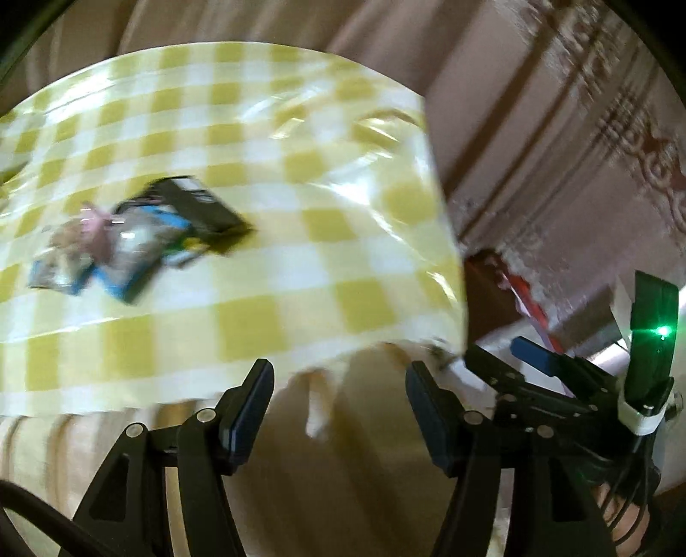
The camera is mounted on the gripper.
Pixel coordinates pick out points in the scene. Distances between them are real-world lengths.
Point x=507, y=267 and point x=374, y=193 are 154.6cm apart.
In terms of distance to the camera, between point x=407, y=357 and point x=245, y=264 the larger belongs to point x=245, y=264.
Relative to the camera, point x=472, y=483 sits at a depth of 4.7cm.
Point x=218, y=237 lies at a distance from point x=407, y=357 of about 21.5cm.
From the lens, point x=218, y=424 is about 7.2cm away.
